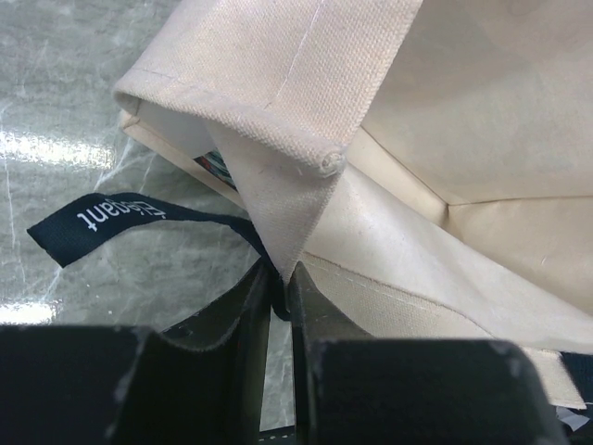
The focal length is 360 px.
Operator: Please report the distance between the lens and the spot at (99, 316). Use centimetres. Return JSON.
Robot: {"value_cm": 27.5}
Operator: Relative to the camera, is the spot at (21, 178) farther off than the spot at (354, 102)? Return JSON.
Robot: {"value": true}
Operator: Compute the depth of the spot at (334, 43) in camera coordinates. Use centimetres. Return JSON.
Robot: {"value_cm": 9.6}
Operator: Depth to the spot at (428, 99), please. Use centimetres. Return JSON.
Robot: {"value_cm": 30.8}
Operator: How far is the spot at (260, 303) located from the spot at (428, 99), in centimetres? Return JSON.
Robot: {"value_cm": 26.9}
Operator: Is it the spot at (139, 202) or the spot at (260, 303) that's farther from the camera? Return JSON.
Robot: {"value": "spot at (139, 202)"}
